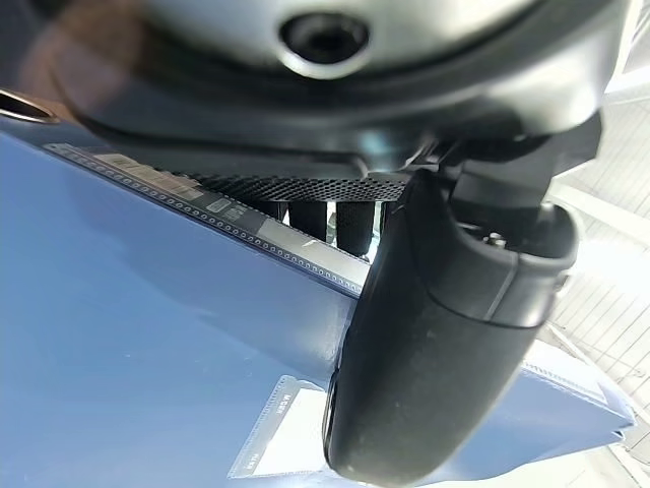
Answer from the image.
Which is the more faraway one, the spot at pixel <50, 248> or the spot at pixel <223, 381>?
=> The spot at pixel <223, 381>.
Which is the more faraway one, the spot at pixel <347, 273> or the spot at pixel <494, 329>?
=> The spot at pixel <347, 273>.
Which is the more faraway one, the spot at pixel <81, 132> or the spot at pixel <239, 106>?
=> The spot at pixel <81, 132>.
